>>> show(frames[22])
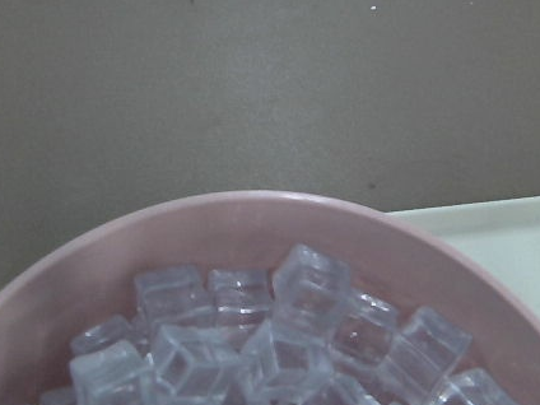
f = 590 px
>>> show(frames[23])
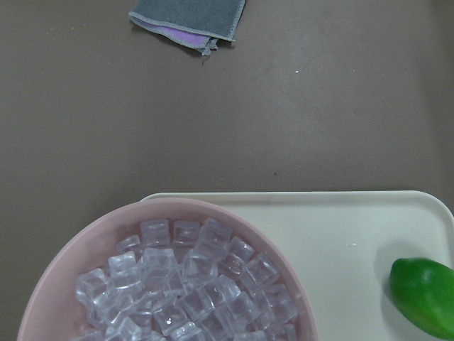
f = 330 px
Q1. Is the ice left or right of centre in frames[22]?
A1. right

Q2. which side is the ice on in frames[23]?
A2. left

